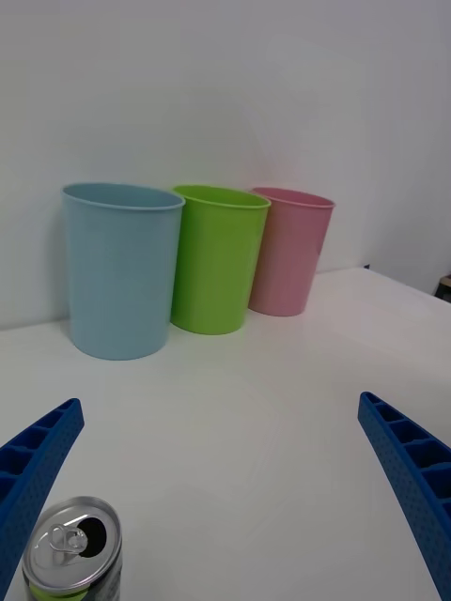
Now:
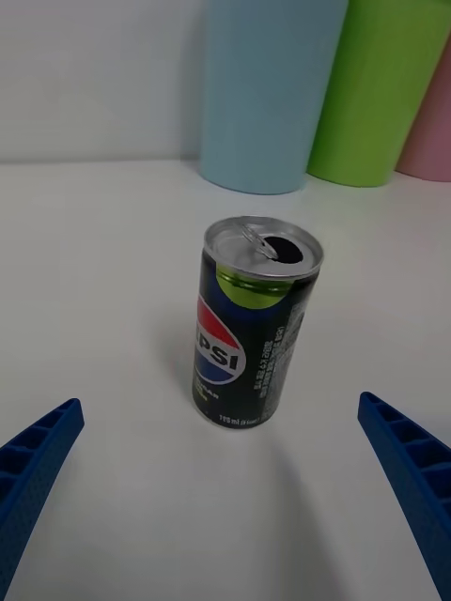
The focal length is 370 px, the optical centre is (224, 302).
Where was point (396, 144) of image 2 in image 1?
[240, 299]
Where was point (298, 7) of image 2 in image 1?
[136, 230]
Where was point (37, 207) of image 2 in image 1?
out of view
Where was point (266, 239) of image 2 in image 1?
[79, 526]
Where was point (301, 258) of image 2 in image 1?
[104, 541]
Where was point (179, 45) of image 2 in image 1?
[44, 234]
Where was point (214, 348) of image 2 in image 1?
out of view
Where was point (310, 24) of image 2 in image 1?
[148, 239]
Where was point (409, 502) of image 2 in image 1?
on the gripper
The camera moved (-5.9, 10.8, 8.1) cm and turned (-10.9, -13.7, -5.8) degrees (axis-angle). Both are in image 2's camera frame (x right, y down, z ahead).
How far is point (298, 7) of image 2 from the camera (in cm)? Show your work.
In image 1: (136, 230)
Lens distortion: small
Corrected for the turn = (136, 230) rotated by (10.9, 13.7, 5.8) degrees = (235, 151)
Shift in y = 151 - 7 = 144 px
Pixels from centre = 151 - 302 = -151 px
Depth = (focal length * move down - pixels from centre * move ahead) / shift = (370 * 10.8 - (-151) * 8.1) / 144 = (3996 - (-1223.1)) / 144 = 5219.1 / 144 = 36.2 cm
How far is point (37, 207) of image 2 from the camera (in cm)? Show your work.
In image 1: out of view, so can't triangulate
Estimated depth: about 39.1 cm
